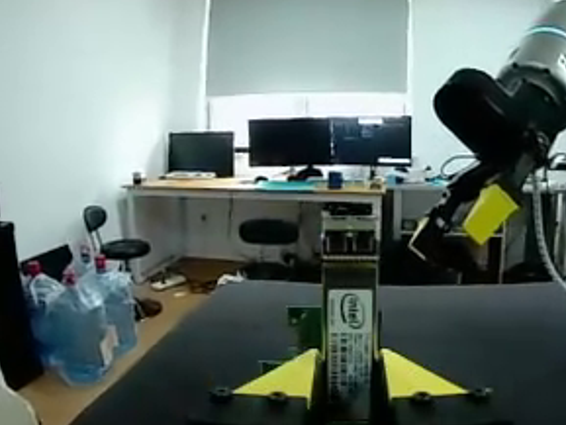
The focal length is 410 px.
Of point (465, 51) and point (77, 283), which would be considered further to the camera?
point (465, 51)

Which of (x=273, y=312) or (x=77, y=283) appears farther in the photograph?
(x=77, y=283)

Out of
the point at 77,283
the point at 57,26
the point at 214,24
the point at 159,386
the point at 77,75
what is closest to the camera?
the point at 159,386

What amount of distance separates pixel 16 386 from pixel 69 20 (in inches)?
80.40

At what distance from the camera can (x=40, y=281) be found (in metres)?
1.71

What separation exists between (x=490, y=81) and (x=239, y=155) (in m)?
3.13

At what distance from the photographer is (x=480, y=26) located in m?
2.62

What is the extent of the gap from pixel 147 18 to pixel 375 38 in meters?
1.78

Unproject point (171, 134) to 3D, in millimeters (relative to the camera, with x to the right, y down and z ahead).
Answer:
(-958, -649, 3368)

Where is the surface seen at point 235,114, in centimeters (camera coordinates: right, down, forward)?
(-39.7, -79.4, 330.2)

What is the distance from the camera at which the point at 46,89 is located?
6.694ft

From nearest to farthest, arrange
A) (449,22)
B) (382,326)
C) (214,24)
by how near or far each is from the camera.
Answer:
(382,326) → (449,22) → (214,24)

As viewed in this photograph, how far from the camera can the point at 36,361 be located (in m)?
1.60

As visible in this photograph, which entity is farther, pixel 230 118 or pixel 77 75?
pixel 230 118

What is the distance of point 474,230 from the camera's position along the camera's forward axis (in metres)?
0.27

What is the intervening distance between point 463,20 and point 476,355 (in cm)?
294.8

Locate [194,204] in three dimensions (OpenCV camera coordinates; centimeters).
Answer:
(-75.4, -6.3, 346.7)

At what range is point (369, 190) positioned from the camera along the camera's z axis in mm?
2418

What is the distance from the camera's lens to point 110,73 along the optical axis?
257.8cm

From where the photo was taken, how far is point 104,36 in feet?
8.05

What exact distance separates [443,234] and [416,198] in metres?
2.56

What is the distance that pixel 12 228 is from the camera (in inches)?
59.20

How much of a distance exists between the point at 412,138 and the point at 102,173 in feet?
7.25
